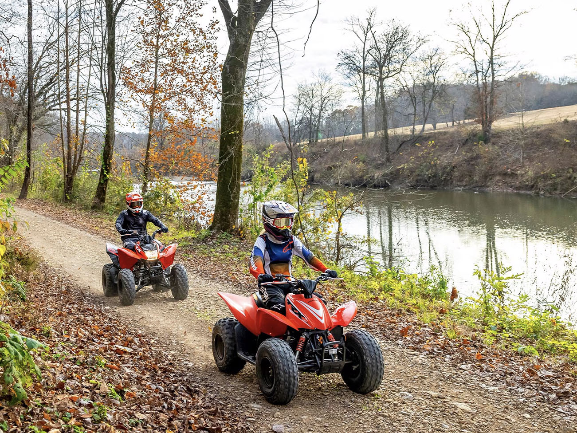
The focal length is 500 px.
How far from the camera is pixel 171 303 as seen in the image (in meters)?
8.32

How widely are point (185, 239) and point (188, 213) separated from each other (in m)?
4.81

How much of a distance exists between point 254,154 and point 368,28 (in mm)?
23761

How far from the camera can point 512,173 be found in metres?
34.0

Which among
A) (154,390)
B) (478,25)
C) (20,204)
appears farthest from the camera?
(478,25)

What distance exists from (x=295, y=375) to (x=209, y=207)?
14402 mm

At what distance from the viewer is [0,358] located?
135 inches

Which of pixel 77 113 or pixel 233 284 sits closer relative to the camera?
pixel 233 284

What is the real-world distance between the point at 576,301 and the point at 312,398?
301 inches

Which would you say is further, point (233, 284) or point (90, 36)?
point (90, 36)

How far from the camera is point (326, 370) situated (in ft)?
16.0

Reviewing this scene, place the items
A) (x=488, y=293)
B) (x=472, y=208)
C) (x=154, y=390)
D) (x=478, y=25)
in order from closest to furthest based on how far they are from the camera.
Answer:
(x=154, y=390)
(x=488, y=293)
(x=472, y=208)
(x=478, y=25)

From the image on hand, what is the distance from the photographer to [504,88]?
49.3 meters

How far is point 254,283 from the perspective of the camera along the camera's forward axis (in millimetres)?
9897

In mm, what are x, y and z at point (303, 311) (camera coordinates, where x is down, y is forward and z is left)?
(926, 4920, -132)

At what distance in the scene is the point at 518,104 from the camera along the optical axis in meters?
54.6

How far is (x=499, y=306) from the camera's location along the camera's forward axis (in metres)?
8.31

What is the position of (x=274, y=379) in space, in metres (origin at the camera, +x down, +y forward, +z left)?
(1.54, 4.77, 0.15)

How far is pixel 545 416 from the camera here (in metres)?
4.92

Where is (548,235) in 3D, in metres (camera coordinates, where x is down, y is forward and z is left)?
(0.61, 17.36, -8.59)

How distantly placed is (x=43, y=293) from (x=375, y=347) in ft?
18.1

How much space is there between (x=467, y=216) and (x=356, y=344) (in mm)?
18732

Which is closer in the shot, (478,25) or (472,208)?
(472,208)
